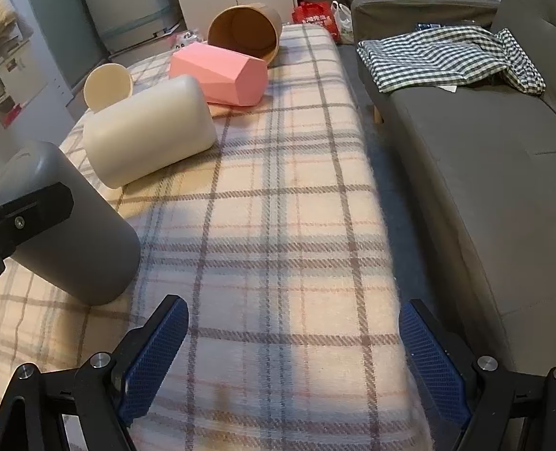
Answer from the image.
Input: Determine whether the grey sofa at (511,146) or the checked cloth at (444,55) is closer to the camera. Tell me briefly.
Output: the grey sofa
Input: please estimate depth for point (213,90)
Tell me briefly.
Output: Roughly 0.258 metres from the viewpoint.
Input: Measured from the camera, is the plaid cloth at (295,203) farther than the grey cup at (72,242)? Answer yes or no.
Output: yes
